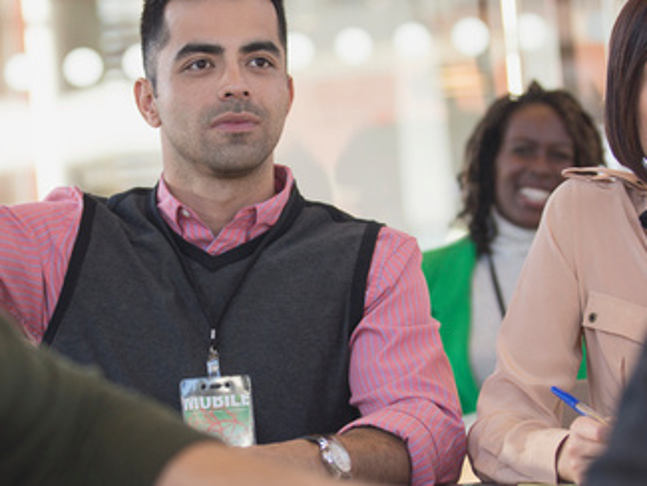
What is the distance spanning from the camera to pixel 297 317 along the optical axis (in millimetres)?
2838

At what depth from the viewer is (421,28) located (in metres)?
6.33

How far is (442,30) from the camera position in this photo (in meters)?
6.33

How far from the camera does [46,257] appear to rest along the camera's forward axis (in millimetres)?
2885

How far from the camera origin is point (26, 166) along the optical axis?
20.5 feet

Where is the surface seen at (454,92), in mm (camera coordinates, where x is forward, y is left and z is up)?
(6332, -558, 637)

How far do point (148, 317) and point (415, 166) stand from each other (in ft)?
11.8

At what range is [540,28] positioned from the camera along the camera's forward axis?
251 inches

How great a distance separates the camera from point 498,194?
4531 millimetres

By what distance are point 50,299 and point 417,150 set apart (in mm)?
3600

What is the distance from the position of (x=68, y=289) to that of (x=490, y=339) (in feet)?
5.45

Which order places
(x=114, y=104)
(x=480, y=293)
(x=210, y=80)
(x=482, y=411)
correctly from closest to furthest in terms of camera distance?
(x=482, y=411) → (x=210, y=80) → (x=480, y=293) → (x=114, y=104)

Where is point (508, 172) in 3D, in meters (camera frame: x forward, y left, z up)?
(4.53, -0.56, 0.21)

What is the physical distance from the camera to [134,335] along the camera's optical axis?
2.81 metres

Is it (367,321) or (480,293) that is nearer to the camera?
(367,321)

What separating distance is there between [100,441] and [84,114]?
491 centimetres

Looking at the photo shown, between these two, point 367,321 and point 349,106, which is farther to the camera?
point 349,106

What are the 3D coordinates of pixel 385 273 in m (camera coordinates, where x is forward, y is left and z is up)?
(2.91, -0.12, -0.06)

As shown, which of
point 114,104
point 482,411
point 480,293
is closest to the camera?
point 482,411

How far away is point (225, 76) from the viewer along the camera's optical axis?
3.17 metres

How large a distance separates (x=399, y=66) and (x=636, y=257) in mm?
3668

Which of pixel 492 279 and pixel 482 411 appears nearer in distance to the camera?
pixel 482 411

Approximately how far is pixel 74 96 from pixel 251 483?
5.03 metres
